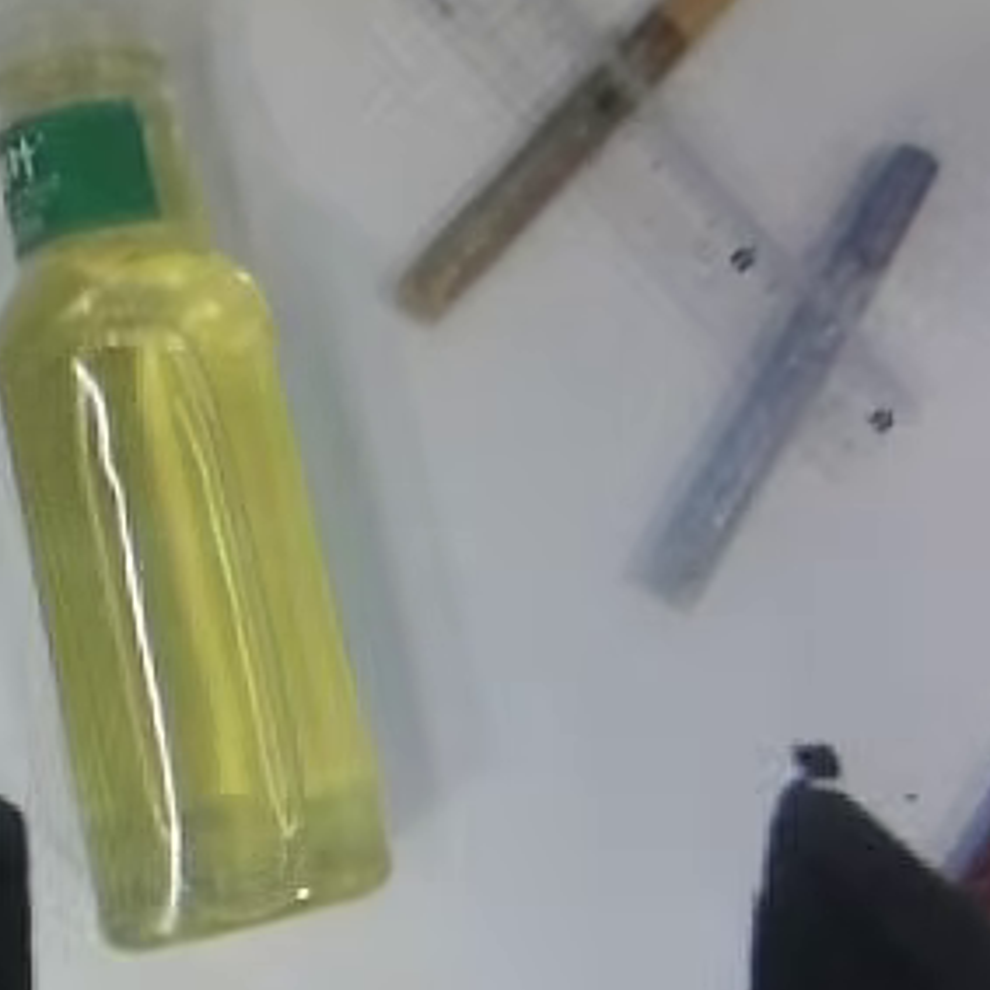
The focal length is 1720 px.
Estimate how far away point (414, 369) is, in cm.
40.8
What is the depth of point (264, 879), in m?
0.34
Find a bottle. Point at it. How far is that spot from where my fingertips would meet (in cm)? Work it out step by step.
Where the fingertips would meet: pixel (399, 910), depth ≈ 12.0 cm
Bottle: pixel (211, 708), depth ≈ 33.5 cm
Forward = object depth - fingertip depth = 33.5 - 12.0 = 21.5 cm
Right of the fingertips ≈ -3.3 cm
Down from the fingertips ≈ 1.7 cm
Distance = √(forward² + right² + down²) = √(21.5² + (-3.3)² + 1.7²) = 21.8 cm
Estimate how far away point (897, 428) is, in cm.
41.7
